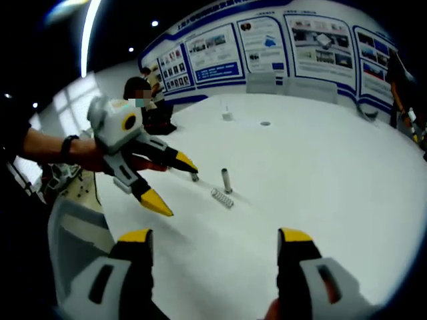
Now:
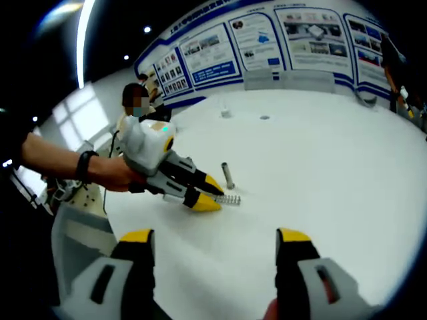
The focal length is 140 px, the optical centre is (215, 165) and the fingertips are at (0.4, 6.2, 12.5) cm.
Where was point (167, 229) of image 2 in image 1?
[165, 228]
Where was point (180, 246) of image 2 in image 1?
[178, 246]
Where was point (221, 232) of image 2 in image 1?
[219, 234]
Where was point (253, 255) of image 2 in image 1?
[249, 256]
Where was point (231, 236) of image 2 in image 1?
[228, 238]
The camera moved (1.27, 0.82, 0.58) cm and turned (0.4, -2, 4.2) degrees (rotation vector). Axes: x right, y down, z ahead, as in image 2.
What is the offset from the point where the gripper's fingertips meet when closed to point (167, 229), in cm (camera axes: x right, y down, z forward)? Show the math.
Same point in image 1: (165, 228)
Lens distortion: too large to triangulate
Depth ≈ 23.2 cm
Right of the camera ≈ -9.1 cm
Down from the camera ≈ 12.1 cm
From the fingertips = (right, down, depth) − fingertips = (-9.1, 12.1, 23.2) − (0.4, 6.2, 12.5) = (-9.5, 5.9, 10.7) cm
Between the fingers? no
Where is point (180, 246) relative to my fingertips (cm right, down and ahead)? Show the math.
Same point in image 1: (178, 246)
Lens distortion: too large to triangulate
Depth ≈ 19.8 cm
Right of the camera ≈ -5.8 cm
Down from the camera ≈ 13.4 cm
From the fingertips = (right, down, depth) − fingertips = (-5.8, 13.4, 19.8) − (0.4, 6.2, 12.5) = (-6.2, 7.2, 7.3) cm
Between the fingers? no
